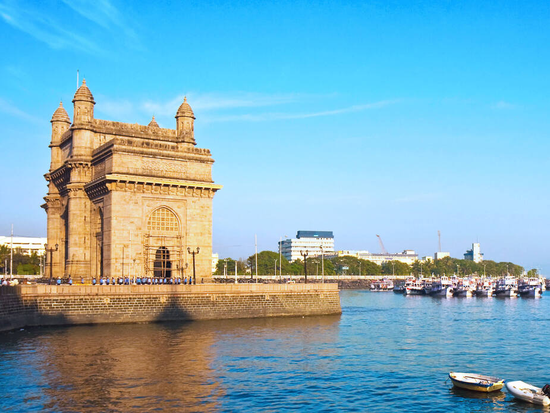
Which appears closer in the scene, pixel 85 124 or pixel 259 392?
pixel 259 392

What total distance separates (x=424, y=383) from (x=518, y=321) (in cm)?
4346

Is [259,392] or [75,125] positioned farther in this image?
[75,125]

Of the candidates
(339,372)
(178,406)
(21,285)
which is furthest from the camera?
(21,285)

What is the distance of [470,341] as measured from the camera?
166 feet

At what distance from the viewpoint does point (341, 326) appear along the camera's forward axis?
2349 inches

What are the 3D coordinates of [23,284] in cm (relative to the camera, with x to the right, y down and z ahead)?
(-2483, 766, 5838)

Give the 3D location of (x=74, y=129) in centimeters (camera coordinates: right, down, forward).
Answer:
(-2405, -921, 7075)

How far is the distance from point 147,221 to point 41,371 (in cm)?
3235

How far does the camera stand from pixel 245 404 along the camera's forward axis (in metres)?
28.3

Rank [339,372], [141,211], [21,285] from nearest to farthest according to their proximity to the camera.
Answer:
[339,372], [21,285], [141,211]

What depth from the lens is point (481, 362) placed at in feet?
130

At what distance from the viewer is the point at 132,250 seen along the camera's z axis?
2542 inches

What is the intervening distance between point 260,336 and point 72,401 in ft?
75.2

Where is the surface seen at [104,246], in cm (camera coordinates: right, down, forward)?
(-1892, 445, 6556)

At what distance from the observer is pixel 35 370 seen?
1362 inches

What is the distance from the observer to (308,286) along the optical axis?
66750 mm

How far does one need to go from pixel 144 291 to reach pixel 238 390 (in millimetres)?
27371

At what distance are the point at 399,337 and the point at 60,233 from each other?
48269 millimetres

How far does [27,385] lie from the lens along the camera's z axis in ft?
102

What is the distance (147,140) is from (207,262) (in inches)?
644

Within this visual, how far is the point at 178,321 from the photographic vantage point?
5734cm

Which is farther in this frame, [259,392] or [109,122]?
[109,122]
